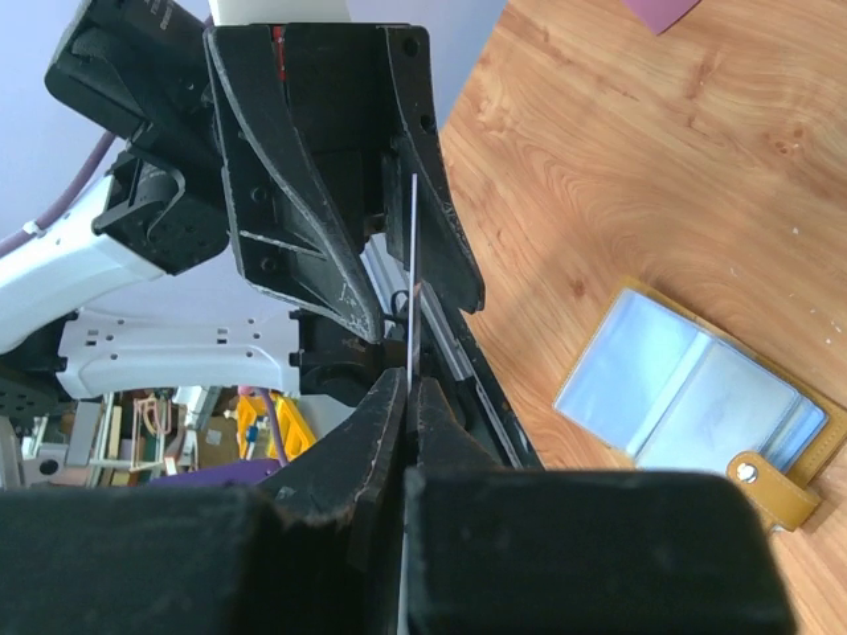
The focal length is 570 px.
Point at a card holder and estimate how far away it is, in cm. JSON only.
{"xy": [683, 363], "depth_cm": 34.4}
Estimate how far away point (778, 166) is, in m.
0.328
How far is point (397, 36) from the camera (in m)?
0.230
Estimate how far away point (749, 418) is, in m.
0.302
